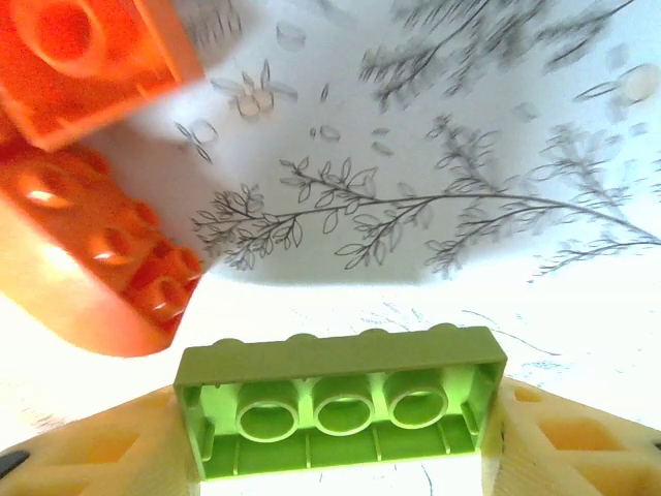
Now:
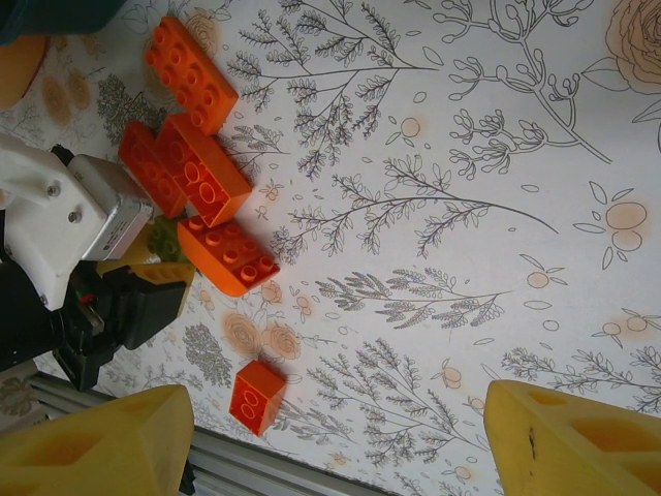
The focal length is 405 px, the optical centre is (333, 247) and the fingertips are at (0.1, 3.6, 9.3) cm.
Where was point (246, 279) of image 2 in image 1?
[163, 312]
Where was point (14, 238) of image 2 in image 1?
out of view
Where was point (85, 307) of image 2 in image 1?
out of view
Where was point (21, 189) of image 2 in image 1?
out of view
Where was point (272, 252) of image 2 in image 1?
[193, 236]
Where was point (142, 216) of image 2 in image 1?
out of view
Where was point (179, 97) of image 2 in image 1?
out of view
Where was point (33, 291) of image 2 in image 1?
out of view
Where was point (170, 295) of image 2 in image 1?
out of view
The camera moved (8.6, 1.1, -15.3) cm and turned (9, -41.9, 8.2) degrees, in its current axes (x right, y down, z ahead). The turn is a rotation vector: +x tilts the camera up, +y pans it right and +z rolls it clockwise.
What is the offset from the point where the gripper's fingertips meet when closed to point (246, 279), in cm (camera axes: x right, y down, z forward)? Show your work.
Match in image 1: (163, 312)
Lens distortion: small
Without the rotation = (163, 312) rotated by (-9, 41.9, -8.2) degrees = (489, 383)
Disparity in x = 489 - 246 = 243 px
Pixels from centre = 489 - 333 = 156 px
Depth = (focal length * move right - pixels from centre * move ahead) / disparity = (405 * 8.6 - 156 * (-15.3)) / 243 = (3483 - (-2386.8)) / 243 = 5869.8 / 243 = 24.2 cm
Right of the camera = (x - centre x) * depth / focal length = (246 - 333) * 24.2 / 405 = -5.2 cm
Down from the camera = (y - centre y) * depth / focal length = (279 - 247) * 24.2 / 405 = 1.9 cm
From the fingertips = (right, down, depth) - fingertips = (-5.2, 1.9, 24.2) - (0.1, 3.6, 9.3) = (-5.3, -1.7, 14.9) cm
Would closing now pinch that exact spot? no
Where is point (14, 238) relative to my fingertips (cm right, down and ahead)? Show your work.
Match in image 1: out of view, so can't triangulate
Estimated depth ≈ 20.0 cm
Right of the camera ≈ -16.0 cm
Down from the camera ≈ -0.5 cm
From the fingertips = (right, down, depth) - fingertips = (-16.0, -0.5, 20.0) - (0.1, 3.6, 9.3) = (-16.1, -4.1, 10.7) cm
Would closing now pinch that exact spot? no
